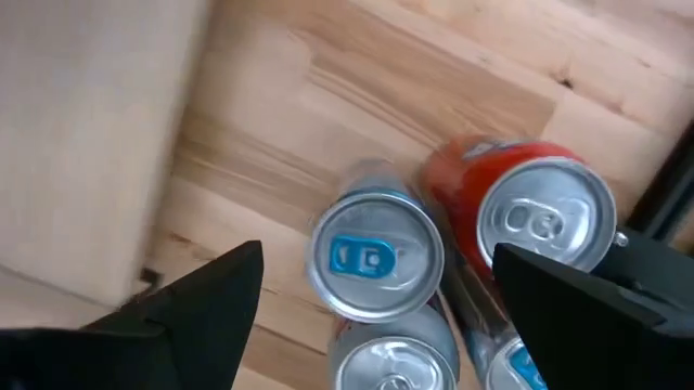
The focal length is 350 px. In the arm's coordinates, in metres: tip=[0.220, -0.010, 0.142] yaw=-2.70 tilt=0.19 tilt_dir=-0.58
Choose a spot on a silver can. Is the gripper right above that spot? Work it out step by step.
Silver can: pixel (374, 258)
Where the gripper would land: (388, 230)
Error right in the picture ≈ -0.004 m
Error up in the picture ≈ -0.011 m
Picture right, in the arm's axes = (cos(yaw), sin(yaw)) = (cos(-2.70), sin(-2.70)) = (-0.904, -0.427)
Picture up, in the arm's axes = (-sin(yaw), cos(yaw)) = (0.427, -0.904)
Move = error right × picture right + error up × picture up = -0.004 × (-0.904, -0.427) + (-0.011) × (0.427, -0.904) = (-0.001, 0.012) m
New position = tip + move = (0.220, -0.010) + (-0.001, 0.012) = (0.219, 0.002) m
Distance to move = √((-0.001)² + 0.012²) = 0.012 m
Lined up (within 0.02 m)? 0.012 < 0.02, so yes
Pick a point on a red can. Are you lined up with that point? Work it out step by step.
Red can: pixel (522, 195)
Where the gripper would land: (388, 230)
Error right in the picture ≈ 0.053 m
Error up in the picture ≈ 0.011 m
Picture right, in the arm's axes = (cos(yaw), sin(yaw)) = (cos(-2.70), sin(-2.70)) = (-0.904, -0.427)
Picture up, in the arm's axes = (-sin(yaw), cos(yaw)) = (0.427, -0.904)
Move = error right × picture right + error up × picture up = 0.053 × (-0.904, -0.427) + 0.011 × (0.427, -0.904) = (-0.043, -0.033) m
New position = tip + move = (0.220, -0.010) + (-0.043, -0.033) = (0.177, -0.043) m
Distance to move = √((-0.043)² + (-0.033)²) = 0.054 m
Lined up (within 0.02 m)? 0.054 ≥ 0.02, so no
